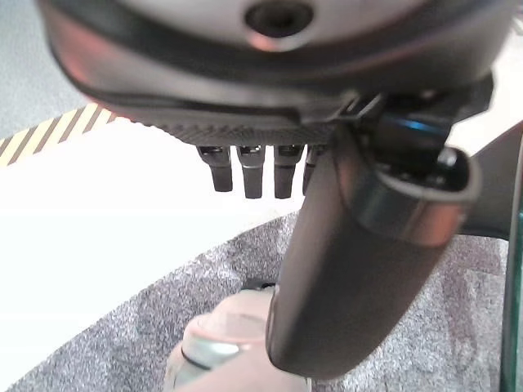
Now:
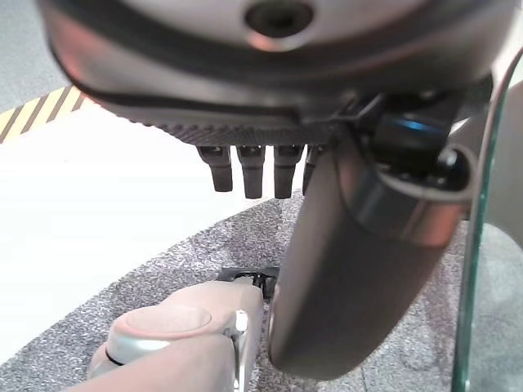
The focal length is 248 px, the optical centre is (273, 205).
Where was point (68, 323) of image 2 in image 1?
[99, 328]
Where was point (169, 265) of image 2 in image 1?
[196, 273]
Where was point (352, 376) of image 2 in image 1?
[376, 391]
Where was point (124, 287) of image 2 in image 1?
[154, 293]
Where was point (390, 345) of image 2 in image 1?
[413, 361]
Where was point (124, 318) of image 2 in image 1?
[186, 322]
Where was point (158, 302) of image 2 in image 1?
[186, 309]
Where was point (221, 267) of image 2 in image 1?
[246, 277]
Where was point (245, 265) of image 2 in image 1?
[269, 275]
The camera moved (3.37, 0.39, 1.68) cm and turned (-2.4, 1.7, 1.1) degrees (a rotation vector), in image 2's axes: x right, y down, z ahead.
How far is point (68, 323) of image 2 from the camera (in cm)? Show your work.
Same point in image 1: (99, 328)
Lens distortion: small
Without the rotation = (99, 328) rotated by (2.4, -1.7, -1.1) degrees = (94, 321)
Parallax in x = 94 - 68 = 26 px
Pixels from centre = 94 - 273 = -179 px
Depth = (focal length × move right - pixels from centre × move ahead) / parallax = (248 × 3.37 - (-179) × 1.68) / 26 = (835.76 - (-300.72)) / 26 = 1136.48 / 26 = 43.7 cm
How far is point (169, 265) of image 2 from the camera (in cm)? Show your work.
Same point in image 1: (196, 273)
Lens distortion: small
Without the rotation = (196, 273) rotated by (2.4, -1.7, -1.1) degrees = (190, 264)
Parallax in x = 190 - 169 = 21 px
Pixels from centre = 190 - 273 = -83 px
Depth = (focal length × move right - pixels from centre × move ahead) / parallax = (248 × 3.37 - (-83) × 1.68) / 21 = (835.76 - (-139.44)) / 21 = 975.2 / 21 = 46.4 cm
